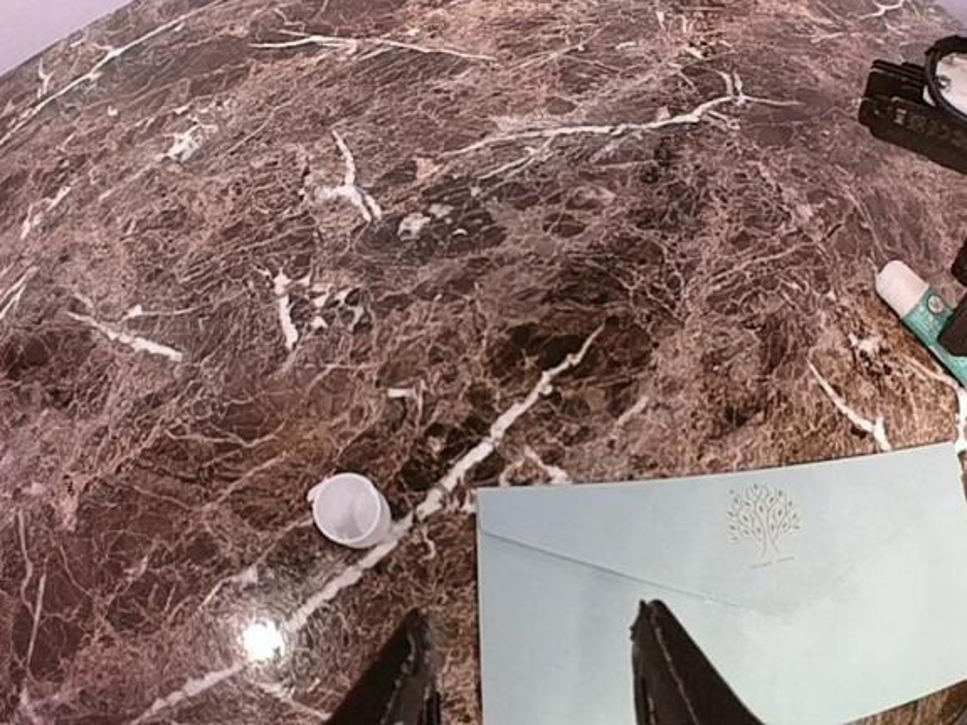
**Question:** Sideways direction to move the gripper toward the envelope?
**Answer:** right

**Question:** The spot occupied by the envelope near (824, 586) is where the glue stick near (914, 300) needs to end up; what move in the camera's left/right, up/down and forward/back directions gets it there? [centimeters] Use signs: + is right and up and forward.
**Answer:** (-7.1, -11.4, -4.7)

